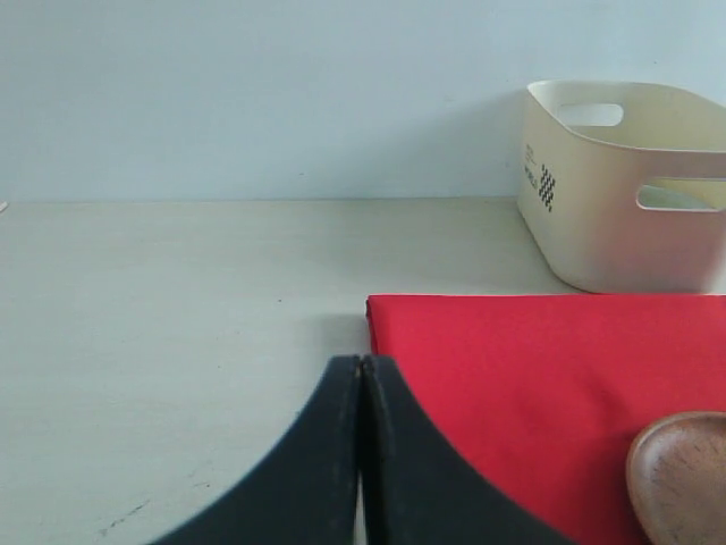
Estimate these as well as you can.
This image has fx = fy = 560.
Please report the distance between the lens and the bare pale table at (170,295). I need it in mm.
501 mm
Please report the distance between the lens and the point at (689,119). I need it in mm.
579 mm
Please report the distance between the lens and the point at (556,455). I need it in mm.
338 mm
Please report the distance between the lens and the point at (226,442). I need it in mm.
355 mm
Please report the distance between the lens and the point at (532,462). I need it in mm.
334 mm
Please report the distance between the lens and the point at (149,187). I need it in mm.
665 mm
